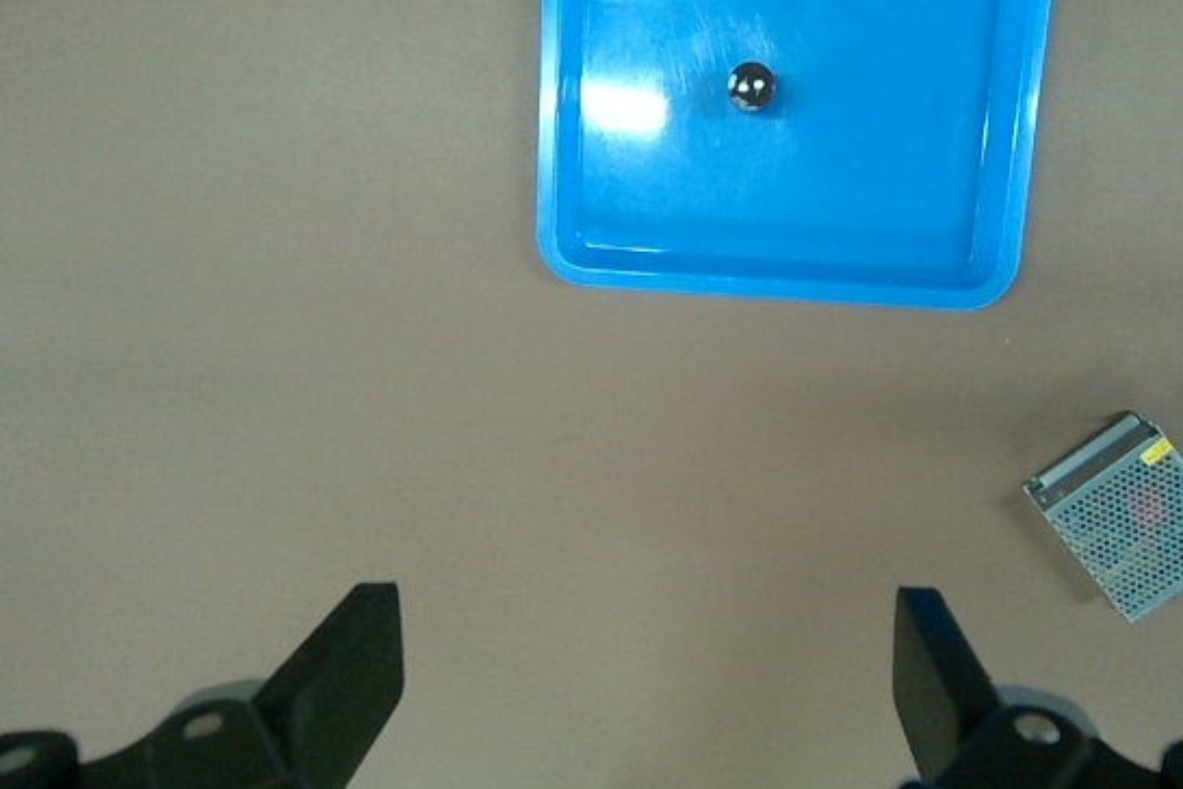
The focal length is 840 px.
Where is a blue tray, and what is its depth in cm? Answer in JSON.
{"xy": [570, 113], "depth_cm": 58.5}
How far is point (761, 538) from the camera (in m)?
0.647
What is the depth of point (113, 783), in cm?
10.1
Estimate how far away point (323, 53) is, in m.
0.596
